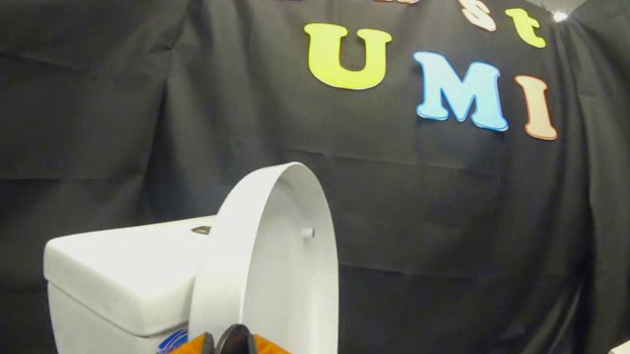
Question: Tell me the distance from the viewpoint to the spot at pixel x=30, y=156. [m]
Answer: 0.574 meters

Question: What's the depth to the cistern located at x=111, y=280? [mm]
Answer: 153 millimeters

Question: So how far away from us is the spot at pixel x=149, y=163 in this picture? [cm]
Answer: 95.6 centimeters

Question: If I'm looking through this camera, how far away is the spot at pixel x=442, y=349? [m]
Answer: 0.943 meters

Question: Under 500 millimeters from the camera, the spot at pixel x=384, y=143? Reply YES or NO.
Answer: NO

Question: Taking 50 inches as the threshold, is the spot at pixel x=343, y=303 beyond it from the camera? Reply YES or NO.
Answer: NO

